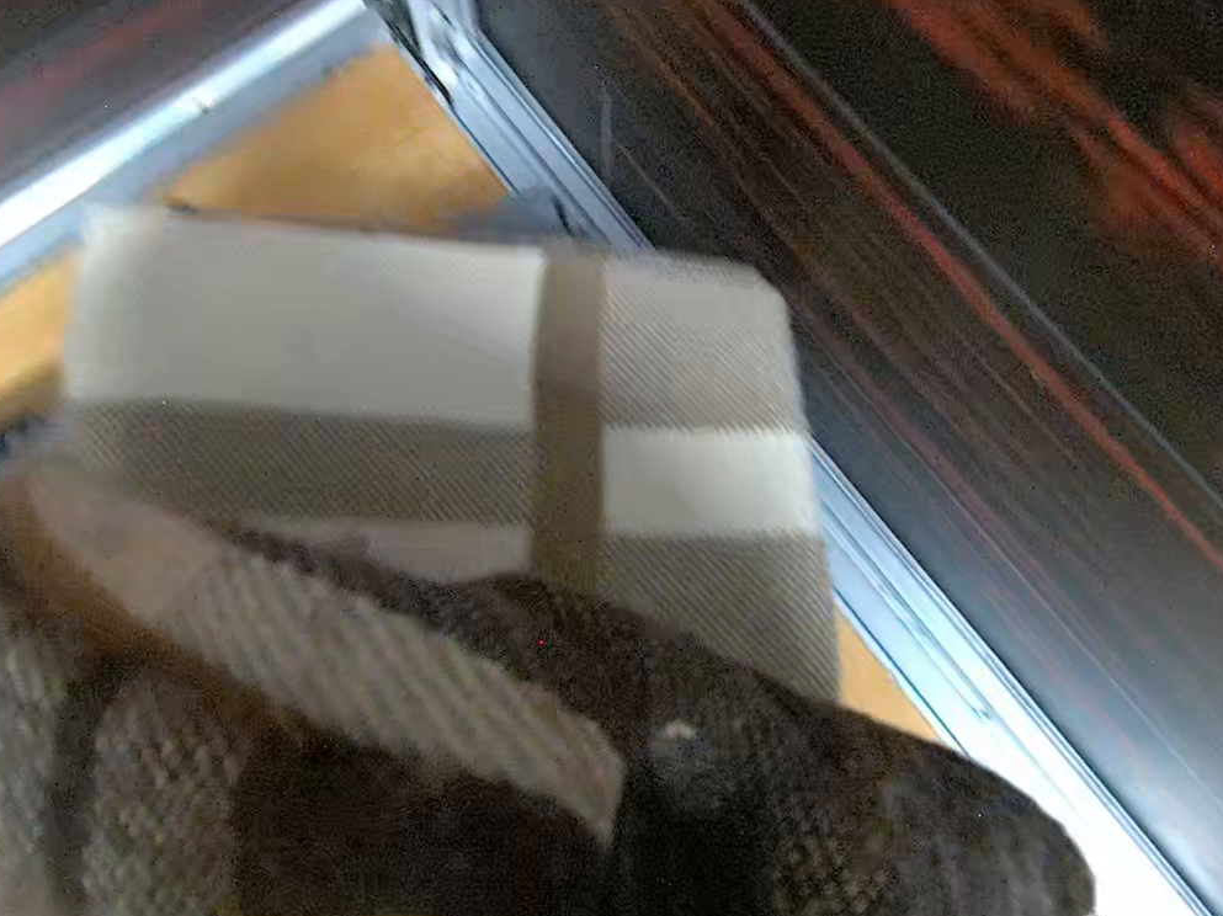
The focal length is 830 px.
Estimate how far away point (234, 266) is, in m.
0.265
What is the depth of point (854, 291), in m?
0.266
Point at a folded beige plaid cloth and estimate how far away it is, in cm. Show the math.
Location: (437, 410)
Edges: (77, 274), (816, 493)
Span in pixels = sqrt((816 - 77)**2 + (493 - 274)**2) = 771 px
True span ~ 24.3 cm
Depth = focal length * true span / span in pixels = 830 * 24.3 / 771 = 26.2 cm
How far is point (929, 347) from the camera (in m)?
0.246
